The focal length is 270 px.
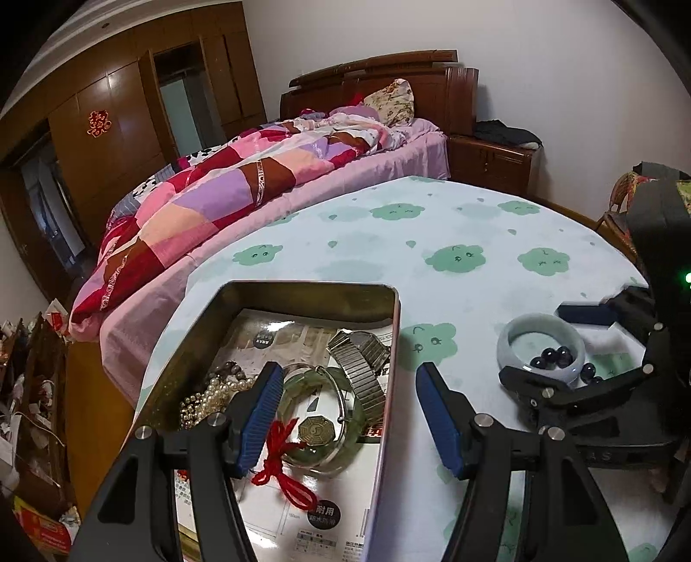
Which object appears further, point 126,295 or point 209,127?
point 209,127

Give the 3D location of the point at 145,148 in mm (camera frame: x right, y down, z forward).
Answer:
(-2280, -1678, 1962)

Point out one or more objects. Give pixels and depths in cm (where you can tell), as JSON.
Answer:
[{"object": "green bangle", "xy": [319, 414]}, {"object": "red cord", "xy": [281, 457]}, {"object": "metal watch", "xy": [362, 368], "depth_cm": 15.9}, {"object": "pearl string", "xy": [210, 395]}, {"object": "open tin", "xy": [302, 290], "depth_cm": 20.9}]

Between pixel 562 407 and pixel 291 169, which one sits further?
pixel 291 169

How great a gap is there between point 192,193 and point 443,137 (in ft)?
4.617

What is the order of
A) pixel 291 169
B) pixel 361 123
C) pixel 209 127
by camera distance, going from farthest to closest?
1. pixel 209 127
2. pixel 361 123
3. pixel 291 169

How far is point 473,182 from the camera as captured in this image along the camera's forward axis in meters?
1.390

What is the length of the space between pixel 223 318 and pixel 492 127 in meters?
1.826

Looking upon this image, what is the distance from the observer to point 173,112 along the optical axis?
2418 millimetres

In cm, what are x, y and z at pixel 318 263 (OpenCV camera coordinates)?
(-3.3, -3.8, 29.3)

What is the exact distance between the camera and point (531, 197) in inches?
50.90

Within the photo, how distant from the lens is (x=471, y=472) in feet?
0.197

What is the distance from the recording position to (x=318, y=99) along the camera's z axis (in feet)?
6.321

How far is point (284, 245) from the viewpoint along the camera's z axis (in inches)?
12.95

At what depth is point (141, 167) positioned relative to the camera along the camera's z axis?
203.4 centimetres

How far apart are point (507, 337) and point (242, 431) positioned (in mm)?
184

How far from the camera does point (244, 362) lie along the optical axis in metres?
0.205

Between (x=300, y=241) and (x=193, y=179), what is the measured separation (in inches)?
35.40
